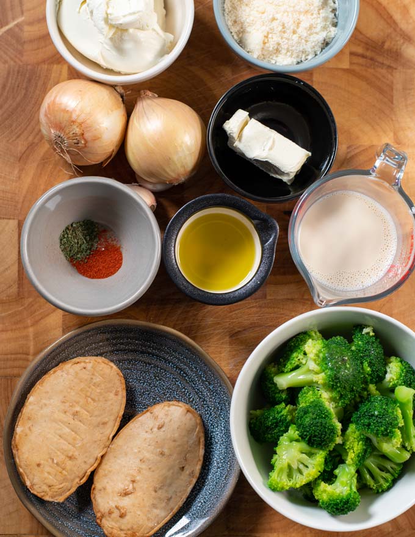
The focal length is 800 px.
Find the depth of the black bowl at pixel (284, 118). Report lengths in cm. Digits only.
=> 76.4
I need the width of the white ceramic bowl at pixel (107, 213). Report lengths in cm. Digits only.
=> 12.7
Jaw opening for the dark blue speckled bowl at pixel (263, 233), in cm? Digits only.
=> 10.7
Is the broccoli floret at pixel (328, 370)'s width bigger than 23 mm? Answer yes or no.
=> Yes.
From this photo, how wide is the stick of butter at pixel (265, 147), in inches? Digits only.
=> 1.4
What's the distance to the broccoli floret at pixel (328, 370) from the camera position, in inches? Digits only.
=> 27.0
